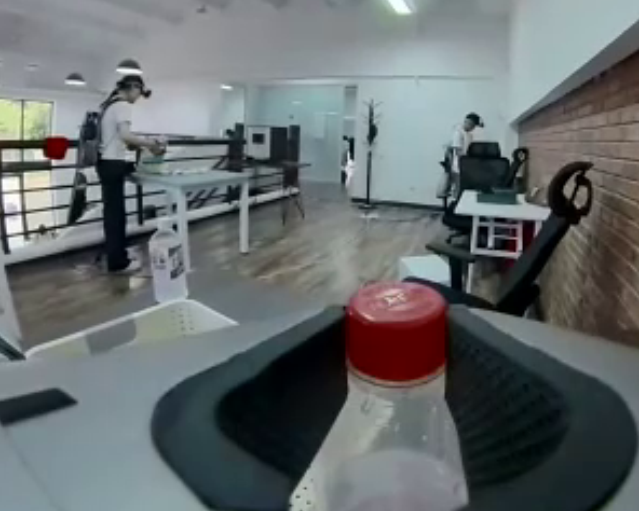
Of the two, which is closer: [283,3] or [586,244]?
[586,244]

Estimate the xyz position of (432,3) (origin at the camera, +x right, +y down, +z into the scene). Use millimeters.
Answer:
(1549, -3636, 3559)

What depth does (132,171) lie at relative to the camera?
8.921 feet

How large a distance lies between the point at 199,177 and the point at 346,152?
125.58 inches

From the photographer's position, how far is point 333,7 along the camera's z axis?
4.43 metres

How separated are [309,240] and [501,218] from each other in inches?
92.20

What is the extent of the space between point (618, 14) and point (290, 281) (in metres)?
2.65

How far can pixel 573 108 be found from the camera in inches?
47.63

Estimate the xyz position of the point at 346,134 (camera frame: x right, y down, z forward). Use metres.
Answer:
(0.414, -2.023, 5.251)

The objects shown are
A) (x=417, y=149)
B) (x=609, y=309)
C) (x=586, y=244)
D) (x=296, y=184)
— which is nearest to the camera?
(x=609, y=309)

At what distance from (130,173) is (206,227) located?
1.50m

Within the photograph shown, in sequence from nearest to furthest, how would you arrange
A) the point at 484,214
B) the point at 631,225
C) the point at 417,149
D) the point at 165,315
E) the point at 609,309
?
the point at 165,315, the point at 631,225, the point at 609,309, the point at 484,214, the point at 417,149

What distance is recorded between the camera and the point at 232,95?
5.17 meters

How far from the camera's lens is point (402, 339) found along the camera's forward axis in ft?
0.33

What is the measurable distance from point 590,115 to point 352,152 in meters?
4.50

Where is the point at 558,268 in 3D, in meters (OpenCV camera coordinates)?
(1.301, 0.150, 1.551)

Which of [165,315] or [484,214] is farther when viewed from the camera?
[484,214]

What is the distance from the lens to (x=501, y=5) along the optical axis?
3047 millimetres

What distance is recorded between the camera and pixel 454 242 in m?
3.40

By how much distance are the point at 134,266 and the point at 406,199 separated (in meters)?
3.91

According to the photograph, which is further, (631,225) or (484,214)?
(484,214)

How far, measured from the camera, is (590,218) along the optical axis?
105.0cm

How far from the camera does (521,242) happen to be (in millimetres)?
1674
